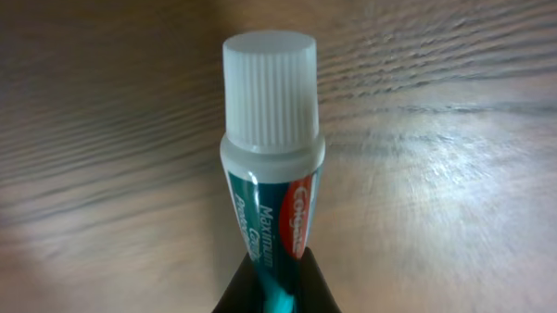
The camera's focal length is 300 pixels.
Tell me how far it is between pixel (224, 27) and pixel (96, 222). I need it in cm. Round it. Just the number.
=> 10
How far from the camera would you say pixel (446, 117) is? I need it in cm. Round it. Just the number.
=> 10
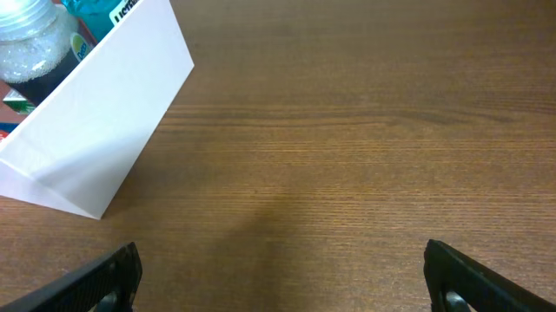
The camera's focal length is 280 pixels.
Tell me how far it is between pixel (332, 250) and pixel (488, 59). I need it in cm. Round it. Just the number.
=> 26
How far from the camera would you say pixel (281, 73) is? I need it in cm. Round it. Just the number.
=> 30
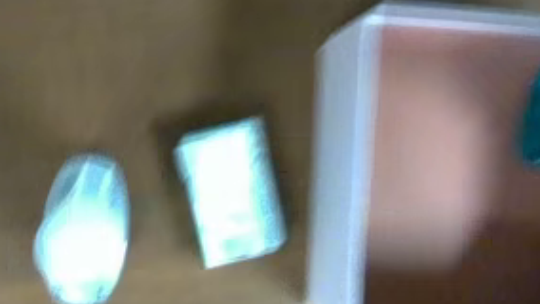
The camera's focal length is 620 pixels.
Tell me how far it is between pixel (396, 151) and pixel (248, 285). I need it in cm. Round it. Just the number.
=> 14
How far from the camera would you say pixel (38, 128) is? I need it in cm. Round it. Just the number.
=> 41
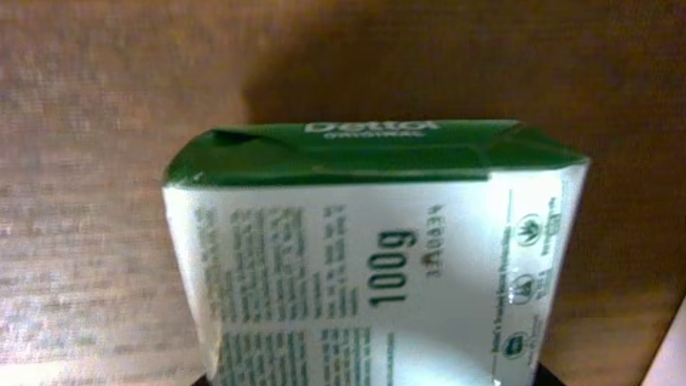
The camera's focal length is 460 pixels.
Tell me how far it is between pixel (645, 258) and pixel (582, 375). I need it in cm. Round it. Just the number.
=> 3
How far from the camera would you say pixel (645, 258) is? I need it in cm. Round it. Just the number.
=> 10
